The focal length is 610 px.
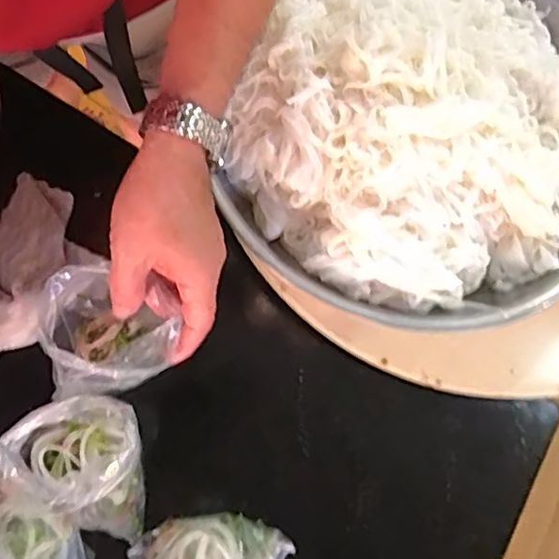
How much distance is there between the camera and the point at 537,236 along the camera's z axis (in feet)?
1.610

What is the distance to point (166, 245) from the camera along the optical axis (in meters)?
0.386

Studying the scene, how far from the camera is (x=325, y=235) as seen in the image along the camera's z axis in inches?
18.33

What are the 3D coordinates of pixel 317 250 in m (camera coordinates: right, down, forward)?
(0.029, -0.024, 0.480)

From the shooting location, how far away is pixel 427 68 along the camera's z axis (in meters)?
0.436

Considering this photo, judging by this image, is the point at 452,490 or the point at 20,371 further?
the point at 20,371

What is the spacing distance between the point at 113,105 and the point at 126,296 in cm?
48.5

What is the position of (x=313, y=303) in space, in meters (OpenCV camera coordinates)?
(0.029, 0.020, 0.564)

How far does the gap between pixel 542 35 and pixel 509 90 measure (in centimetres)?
7.5

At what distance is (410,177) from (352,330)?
169 millimetres

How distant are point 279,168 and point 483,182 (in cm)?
15.6

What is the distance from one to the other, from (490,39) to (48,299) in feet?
1.315

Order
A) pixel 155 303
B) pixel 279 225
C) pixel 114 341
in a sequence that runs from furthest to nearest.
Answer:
1. pixel 114 341
2. pixel 279 225
3. pixel 155 303

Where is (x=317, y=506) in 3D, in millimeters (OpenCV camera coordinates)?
(32, 198, 576)

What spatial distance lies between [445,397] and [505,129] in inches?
9.95

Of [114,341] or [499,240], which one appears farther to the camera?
[114,341]

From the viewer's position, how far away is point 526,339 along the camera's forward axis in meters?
0.580

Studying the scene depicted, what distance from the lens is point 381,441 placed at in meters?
0.581

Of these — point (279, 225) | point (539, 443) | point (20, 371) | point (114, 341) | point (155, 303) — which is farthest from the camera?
point (20, 371)

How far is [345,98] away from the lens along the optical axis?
45.1 cm

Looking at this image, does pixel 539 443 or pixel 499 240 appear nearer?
pixel 499 240

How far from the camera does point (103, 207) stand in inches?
23.34

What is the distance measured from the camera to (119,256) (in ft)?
1.286
